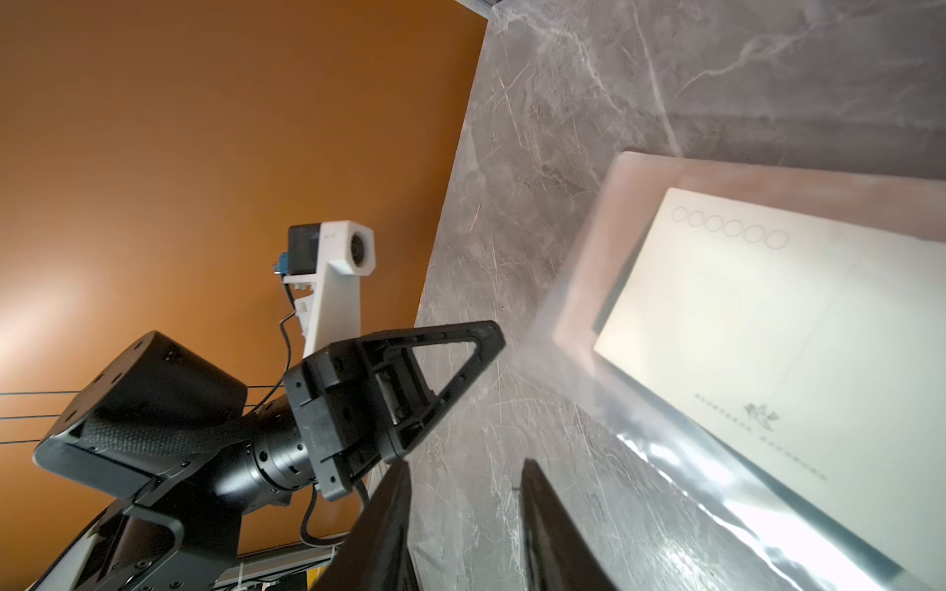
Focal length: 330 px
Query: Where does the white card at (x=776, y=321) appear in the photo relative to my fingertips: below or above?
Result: Above.
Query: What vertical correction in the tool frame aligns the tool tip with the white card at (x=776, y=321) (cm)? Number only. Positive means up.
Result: +1.3
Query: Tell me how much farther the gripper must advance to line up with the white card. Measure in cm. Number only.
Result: 5.9
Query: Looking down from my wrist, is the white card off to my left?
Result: No.
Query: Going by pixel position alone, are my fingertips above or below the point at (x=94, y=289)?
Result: Below.
